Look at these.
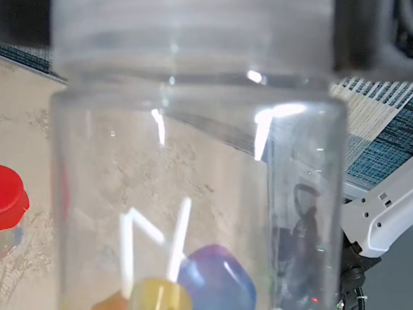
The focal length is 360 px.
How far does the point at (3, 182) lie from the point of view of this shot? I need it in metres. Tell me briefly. 0.391 metres or so.
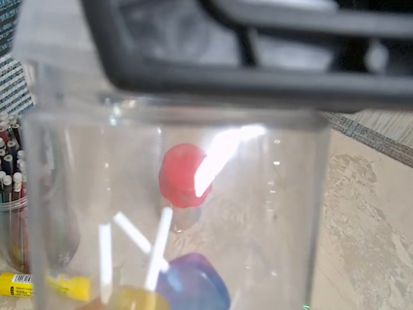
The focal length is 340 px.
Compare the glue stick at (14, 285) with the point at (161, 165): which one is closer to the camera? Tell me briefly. That's the point at (161, 165).
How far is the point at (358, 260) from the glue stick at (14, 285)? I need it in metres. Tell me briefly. It's about 0.458 metres.
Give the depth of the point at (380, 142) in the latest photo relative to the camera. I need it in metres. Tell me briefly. It's about 0.692 metres away.
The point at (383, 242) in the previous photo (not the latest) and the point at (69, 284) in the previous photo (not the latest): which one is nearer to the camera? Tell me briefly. It looks like the point at (69, 284) in the previous photo (not the latest) is nearer.
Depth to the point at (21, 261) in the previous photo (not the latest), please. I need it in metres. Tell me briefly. It's about 0.440 metres away.
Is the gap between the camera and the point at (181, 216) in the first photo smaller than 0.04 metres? No
